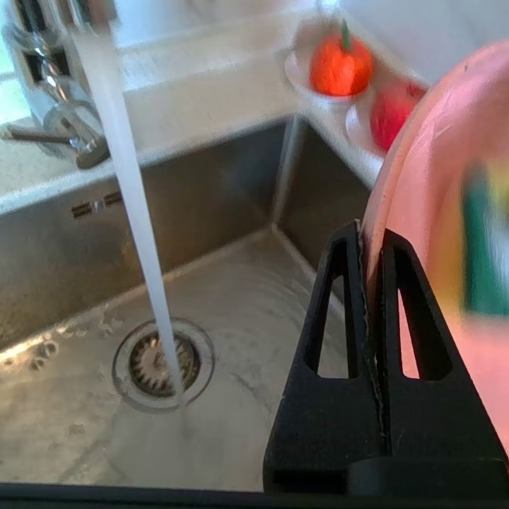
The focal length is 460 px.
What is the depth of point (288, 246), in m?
0.675
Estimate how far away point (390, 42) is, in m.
0.568
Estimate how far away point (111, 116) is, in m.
0.224
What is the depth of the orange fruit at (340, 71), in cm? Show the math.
Physical size ≈ 7.6 cm
Opposite edges: (335, 98), (348, 34)
Size in pixels = √((348 - 335)² + (98 - 34)²) = 65 px
Distance = focal length × physical size / size in pixels = 460 × 7.6 / 65 = 53.8 cm
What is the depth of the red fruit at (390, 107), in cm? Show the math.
Physical size ≈ 8.0 cm
Opposite edges: (372, 137), (408, 81)
Size in pixels = √((408 - 372)² + (137 - 81)²) = 67 px
Distance = focal length × physical size / size in pixels = 460 × 8.0 / 67 = 54.9 cm
